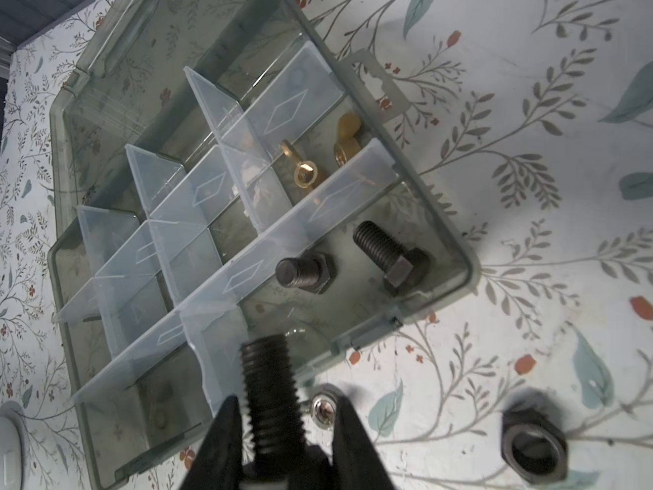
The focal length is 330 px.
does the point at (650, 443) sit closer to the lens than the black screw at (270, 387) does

no

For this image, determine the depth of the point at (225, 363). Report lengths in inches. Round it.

around 8 inches

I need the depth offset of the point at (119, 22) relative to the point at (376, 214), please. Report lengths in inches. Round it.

around 5 inches

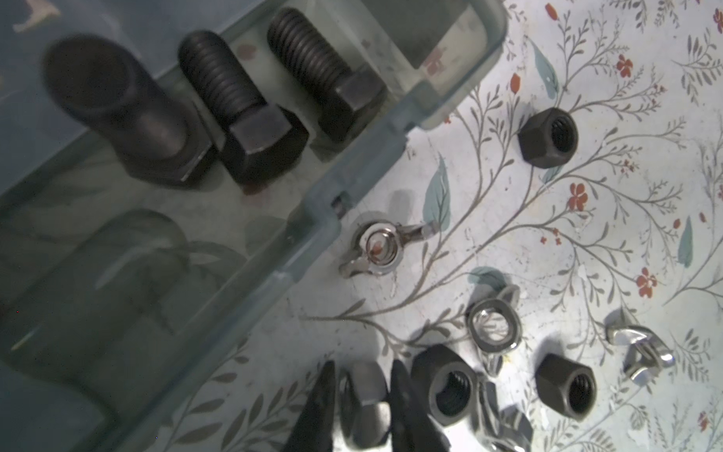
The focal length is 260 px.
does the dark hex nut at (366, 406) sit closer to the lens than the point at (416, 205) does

yes

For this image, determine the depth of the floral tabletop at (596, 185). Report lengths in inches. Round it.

around 6 inches

